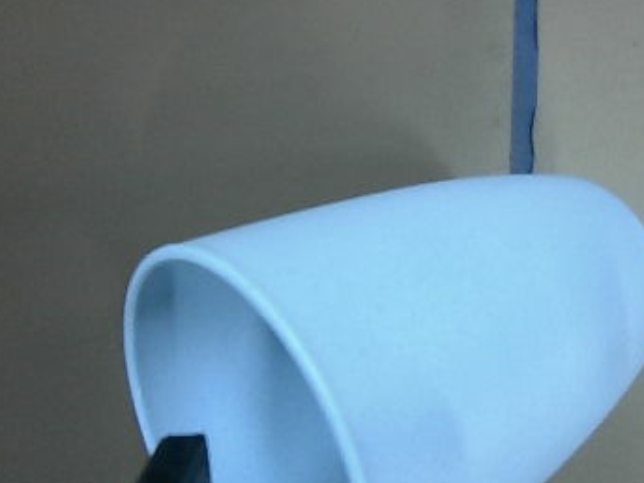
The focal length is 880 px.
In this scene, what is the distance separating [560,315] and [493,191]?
32 mm

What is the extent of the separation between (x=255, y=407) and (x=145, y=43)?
0.080 meters

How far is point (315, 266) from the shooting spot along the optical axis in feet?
0.488

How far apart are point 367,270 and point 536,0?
0.116 meters

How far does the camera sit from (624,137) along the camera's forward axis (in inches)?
10.42

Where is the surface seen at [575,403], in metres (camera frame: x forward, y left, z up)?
(0.172, -0.051, -0.033)

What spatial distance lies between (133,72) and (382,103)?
6.2 cm

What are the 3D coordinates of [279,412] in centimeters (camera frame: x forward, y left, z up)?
(19.7, 0.9, -3.8)

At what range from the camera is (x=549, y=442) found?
0.168 metres

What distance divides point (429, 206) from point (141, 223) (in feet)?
0.196

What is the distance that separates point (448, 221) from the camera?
169mm

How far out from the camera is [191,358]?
187 millimetres

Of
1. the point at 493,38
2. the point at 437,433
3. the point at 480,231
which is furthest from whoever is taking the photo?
the point at 493,38

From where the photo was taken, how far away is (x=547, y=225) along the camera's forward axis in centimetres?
18.1

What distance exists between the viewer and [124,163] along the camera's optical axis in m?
0.180

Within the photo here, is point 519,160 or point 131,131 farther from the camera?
point 519,160

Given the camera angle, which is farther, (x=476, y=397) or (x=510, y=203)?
(x=510, y=203)

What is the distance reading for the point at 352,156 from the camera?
21.0cm

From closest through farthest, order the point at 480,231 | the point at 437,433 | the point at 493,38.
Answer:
the point at 437,433 → the point at 480,231 → the point at 493,38

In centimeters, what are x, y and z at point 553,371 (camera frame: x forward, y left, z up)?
(16.6, -4.5, -2.5)

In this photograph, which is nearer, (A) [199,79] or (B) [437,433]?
(B) [437,433]

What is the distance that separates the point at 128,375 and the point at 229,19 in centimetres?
7.8

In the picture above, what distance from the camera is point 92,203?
0.179 meters
